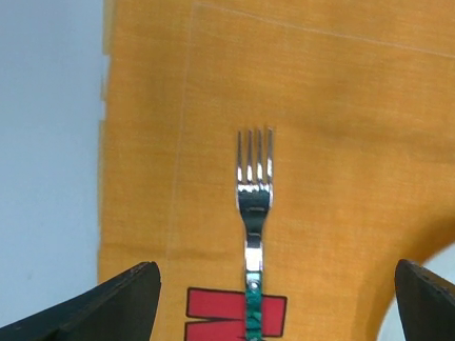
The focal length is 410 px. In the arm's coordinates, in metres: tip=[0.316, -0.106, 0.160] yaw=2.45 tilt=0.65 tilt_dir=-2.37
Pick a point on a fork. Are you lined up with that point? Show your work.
Fork: pixel (254, 186)
Where the gripper would land if lowered vertically: (261, 202)
Gap right in the image ≈ -0.005 m
Gap up in the image ≈ 0.011 m
Image right, in the arm's axes = (cos(yaw), sin(yaw)) = (cos(2.45), sin(2.45)) = (-0.770, 0.638)
Image up, in the arm's axes = (-sin(yaw), cos(yaw)) = (-0.638, -0.770)
Move = gap right * image right + gap up * image up = -0.005 * (-0.770, 0.638) + 0.011 * (-0.638, -0.770) = (-0.003, -0.012) m
Goal = tip + move = (0.316, -0.106) + (-0.003, -0.012) = (0.313, -0.118) m
Length of the move = sqrt((-0.003)^2 + (-0.012)^2) = 0.012 m
Lined up (within 0.02 m)? 0.012 < 0.02, so yes
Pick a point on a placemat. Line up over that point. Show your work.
Placemat: pixel (430, 95)
Where the gripper would land if lowered vertically: (261, 202)
Gap right in the image ≈ 0.113 m
Gap up in the image ≈ 0.072 m
Image right, in the arm's axes = (cos(yaw), sin(yaw)) = (cos(2.45), sin(2.45)) = (-0.770, 0.638)
Image up, in the arm's axes = (-sin(yaw), cos(yaw)) = (-0.638, -0.770)
Move = gap right * image right + gap up * image up = 0.113 * (-0.770, 0.638) + 0.072 * (-0.638, -0.770) = (-0.133, 0.017) m
Goal = tip + move = (0.316, -0.106) + (-0.133, 0.017) = (0.183, -0.089) m
Length of the move = sqrt((-0.133)^2 + 0.017^2) = 0.134 m
Already lined up (within 0.02 m)? 0.134 >= 0.02, so no
